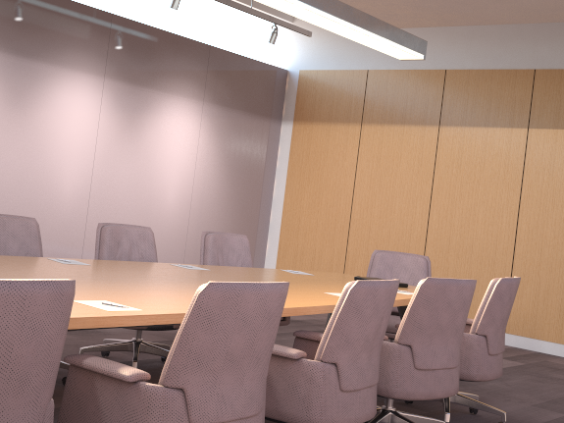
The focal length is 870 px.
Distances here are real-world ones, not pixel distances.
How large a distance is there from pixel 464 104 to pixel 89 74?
425cm

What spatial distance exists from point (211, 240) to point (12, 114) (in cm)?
293

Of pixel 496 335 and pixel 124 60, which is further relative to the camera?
pixel 124 60

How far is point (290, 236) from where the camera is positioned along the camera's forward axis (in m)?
11.5

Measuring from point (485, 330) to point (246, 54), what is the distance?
7063 millimetres

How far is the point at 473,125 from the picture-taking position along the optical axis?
9964mm

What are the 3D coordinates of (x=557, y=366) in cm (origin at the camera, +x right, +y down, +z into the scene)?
(265, 149, 845)

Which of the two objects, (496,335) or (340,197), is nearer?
(496,335)

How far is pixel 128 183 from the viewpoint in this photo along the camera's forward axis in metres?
9.65

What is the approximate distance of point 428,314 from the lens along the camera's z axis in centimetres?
441

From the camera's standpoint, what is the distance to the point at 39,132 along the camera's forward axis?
8.65 metres

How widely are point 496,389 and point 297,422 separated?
11.9 ft

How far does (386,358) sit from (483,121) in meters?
6.02

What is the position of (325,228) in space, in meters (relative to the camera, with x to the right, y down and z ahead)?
(0.55, 0.21, 11.13)

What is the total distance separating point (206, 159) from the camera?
10.6m

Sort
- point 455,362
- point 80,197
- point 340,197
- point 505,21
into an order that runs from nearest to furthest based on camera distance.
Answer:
point 455,362, point 505,21, point 80,197, point 340,197

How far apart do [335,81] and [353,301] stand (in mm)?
7849

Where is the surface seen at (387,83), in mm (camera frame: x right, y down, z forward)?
(1305, -1572, 10698)

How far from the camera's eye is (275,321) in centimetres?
306

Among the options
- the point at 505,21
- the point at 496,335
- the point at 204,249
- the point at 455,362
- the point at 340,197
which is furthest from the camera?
the point at 340,197

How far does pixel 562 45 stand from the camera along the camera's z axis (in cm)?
940

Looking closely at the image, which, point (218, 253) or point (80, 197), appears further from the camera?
point (80, 197)

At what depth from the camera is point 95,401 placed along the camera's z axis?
9.60ft
